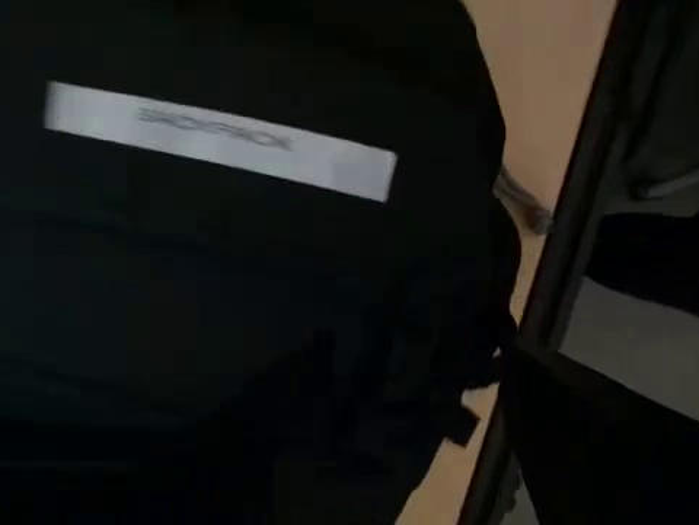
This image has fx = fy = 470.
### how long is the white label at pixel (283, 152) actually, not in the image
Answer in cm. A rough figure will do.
14 cm.

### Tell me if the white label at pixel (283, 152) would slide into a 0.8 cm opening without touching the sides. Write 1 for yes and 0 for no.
0

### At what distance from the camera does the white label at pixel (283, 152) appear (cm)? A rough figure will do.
18 cm.

